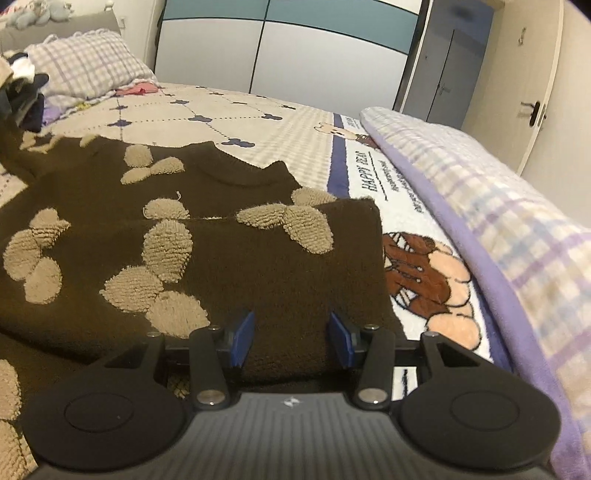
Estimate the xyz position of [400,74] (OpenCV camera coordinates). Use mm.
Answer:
(644, -1028, 1272)

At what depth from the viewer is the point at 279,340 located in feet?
0.463

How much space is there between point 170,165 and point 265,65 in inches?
58.28

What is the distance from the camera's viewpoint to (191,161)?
0.991 ft

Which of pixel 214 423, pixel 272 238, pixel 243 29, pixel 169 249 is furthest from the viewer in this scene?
pixel 243 29

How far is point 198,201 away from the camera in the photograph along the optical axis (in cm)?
25.6

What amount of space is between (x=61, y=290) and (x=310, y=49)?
1.667 metres

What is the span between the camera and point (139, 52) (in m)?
1.265

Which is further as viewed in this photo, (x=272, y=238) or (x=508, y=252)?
(x=508, y=252)

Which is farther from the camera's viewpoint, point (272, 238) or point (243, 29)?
point (243, 29)

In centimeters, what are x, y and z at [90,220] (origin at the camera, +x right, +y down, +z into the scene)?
(-18.5, -2.8, 20.3)

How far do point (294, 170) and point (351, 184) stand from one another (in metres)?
0.092

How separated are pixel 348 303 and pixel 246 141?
0.435 metres

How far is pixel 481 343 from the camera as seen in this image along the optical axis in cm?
18.8

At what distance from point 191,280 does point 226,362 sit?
97mm

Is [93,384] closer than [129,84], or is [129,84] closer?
[93,384]

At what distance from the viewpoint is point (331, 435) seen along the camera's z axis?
43 millimetres

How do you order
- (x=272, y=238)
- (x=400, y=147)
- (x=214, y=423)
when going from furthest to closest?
(x=400, y=147) > (x=272, y=238) > (x=214, y=423)

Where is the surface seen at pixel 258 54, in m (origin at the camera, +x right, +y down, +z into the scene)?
(-0.191, -1.172, 1.334)

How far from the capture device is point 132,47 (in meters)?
1.176

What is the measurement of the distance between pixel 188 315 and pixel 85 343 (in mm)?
68

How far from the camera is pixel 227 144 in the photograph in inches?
18.32

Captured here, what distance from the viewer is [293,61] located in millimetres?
1332
